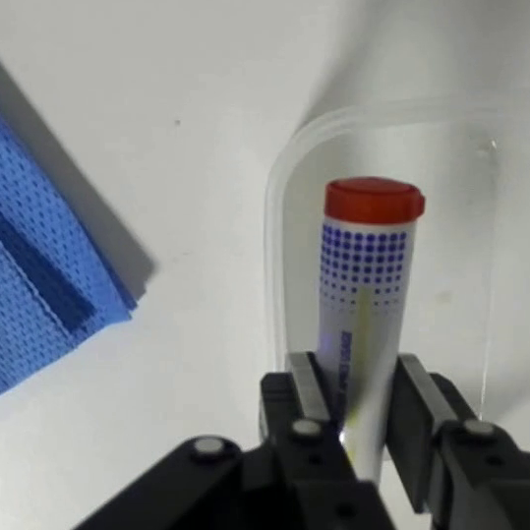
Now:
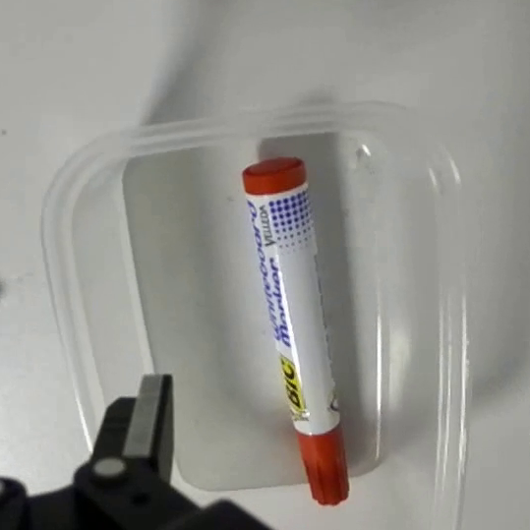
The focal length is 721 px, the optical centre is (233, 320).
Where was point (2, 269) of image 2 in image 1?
[159, 250]
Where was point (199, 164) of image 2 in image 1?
[346, 152]
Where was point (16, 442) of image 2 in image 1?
[148, 422]
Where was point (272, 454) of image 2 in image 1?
hidden
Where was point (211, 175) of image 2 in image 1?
[356, 162]
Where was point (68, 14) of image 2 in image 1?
[248, 15]
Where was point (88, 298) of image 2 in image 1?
[233, 278]
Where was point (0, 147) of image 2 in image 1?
[172, 134]
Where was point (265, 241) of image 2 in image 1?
moved
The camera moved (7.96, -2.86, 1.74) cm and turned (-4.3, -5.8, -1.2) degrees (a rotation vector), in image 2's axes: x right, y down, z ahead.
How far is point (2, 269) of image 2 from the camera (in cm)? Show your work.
Match in image 1: (159, 250)
Lens distortion: small
Without the rotation = (159, 250) rotated by (4.3, 5.8, 1.2) degrees = (234, 195)
Parallax in x = 234 - 2 = 232 px
Pixels from centre = 234 - 233 = 1 px
Depth = (focal length * move right - pixels from centre * move ahead) / parallax = (721 * 7.96 - 1 * 1.74) / 232 = (5739.16 - 1.74) / 232 = 5737.42 / 232 = 24.7 cm
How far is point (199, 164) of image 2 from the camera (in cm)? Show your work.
Match in image 1: (346, 152)
Lens distortion: small
Without the rotation = (346, 152) rotated by (4.3, 5.8, 1.2) degrees = (430, 93)
Parallax in x = 430 - 199 = 231 px
Pixels from centre = 430 - 233 = 197 px
Depth = (focal length * move right - pixels from centre * move ahead) / parallax = (721 * 7.96 - 197 * 1.74) / 231 = (5739.16 - 342.78) / 231 = 5396.38 / 231 = 23.4 cm
